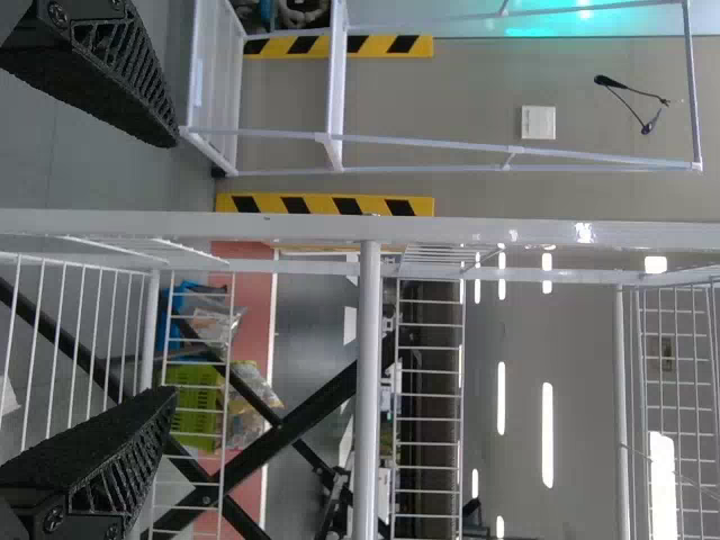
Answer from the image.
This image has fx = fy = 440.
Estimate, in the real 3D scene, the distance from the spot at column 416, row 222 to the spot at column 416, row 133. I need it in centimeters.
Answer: About 141 centimeters, straight-line.
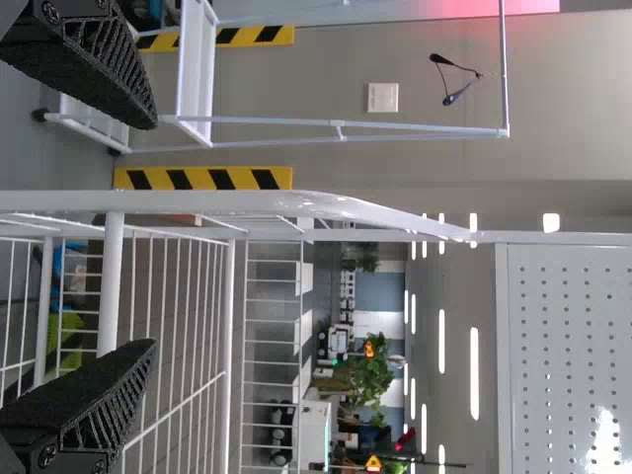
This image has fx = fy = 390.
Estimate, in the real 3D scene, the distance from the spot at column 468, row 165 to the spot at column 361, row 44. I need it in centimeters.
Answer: About 67 centimeters, straight-line.
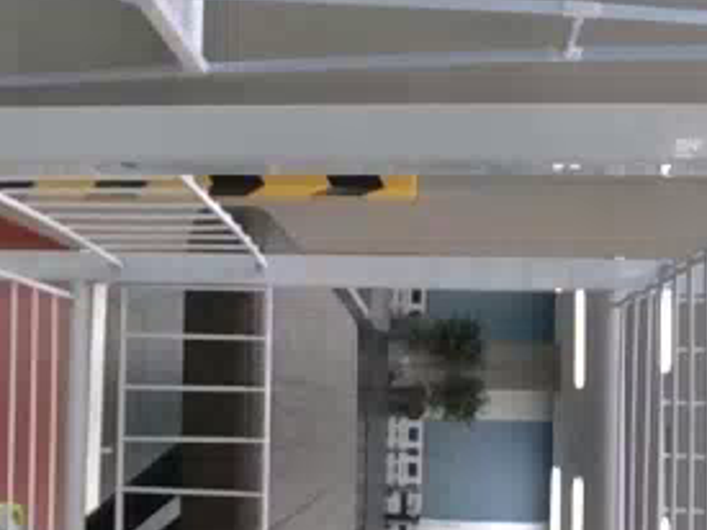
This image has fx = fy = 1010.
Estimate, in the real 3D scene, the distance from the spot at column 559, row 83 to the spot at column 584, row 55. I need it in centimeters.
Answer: About 15 centimeters, straight-line.
